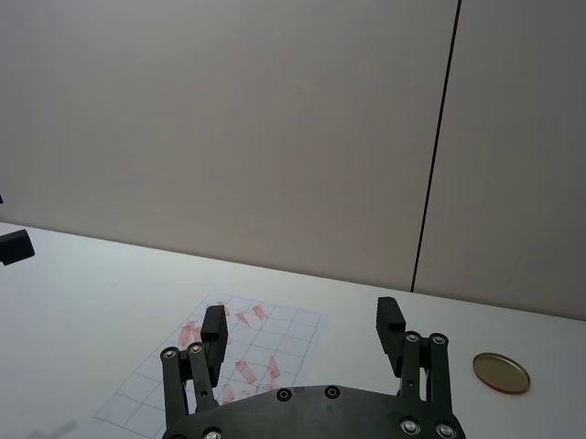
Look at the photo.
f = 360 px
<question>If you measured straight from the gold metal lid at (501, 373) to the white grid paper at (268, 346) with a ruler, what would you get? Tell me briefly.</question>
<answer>Close to 310 millimetres.</answer>
